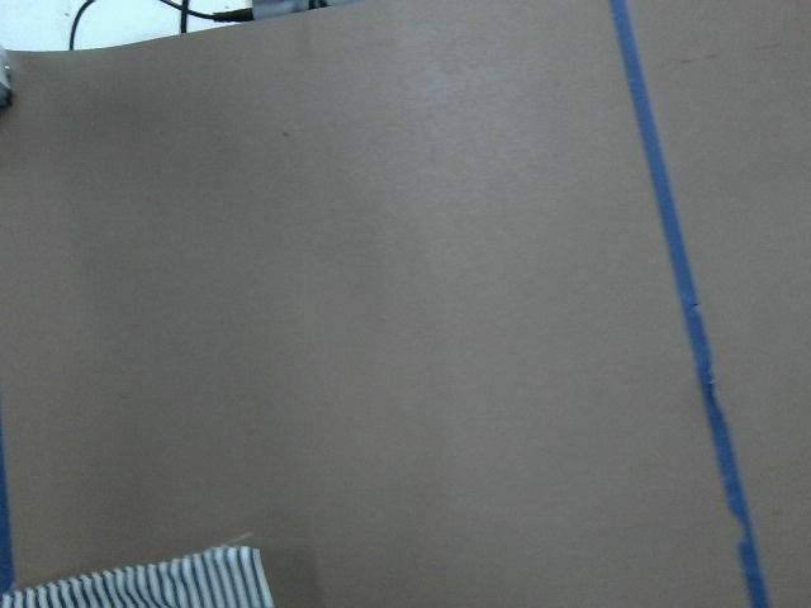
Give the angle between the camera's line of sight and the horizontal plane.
81 degrees
